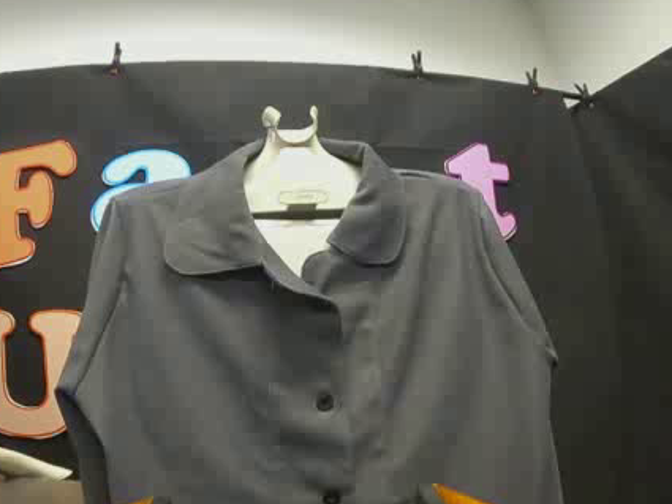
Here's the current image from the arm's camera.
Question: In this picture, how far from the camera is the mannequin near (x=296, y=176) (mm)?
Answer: 558 mm.

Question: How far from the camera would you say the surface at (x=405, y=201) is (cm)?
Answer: 55.0 cm.

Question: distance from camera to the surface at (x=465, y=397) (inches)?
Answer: 18.8 in.

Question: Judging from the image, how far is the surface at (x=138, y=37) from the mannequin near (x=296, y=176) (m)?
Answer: 1.735 m.

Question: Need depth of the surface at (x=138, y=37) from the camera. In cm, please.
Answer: 183.0 cm.

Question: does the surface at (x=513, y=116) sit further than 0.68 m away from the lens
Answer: Yes.

